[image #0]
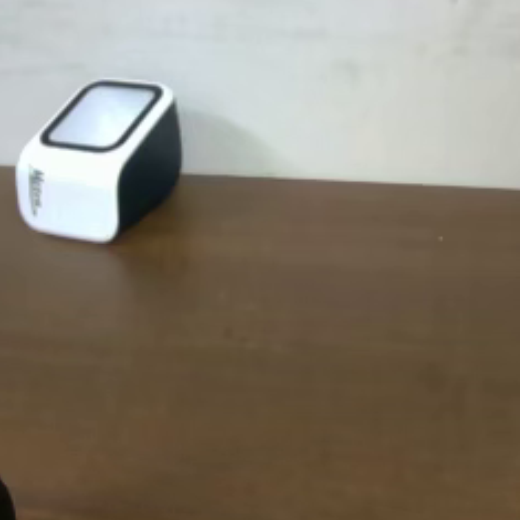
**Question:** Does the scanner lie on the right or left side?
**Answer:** left

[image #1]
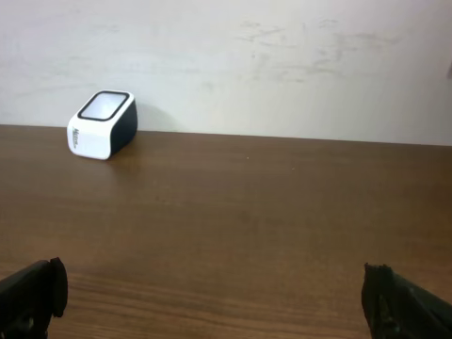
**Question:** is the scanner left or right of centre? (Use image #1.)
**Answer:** left

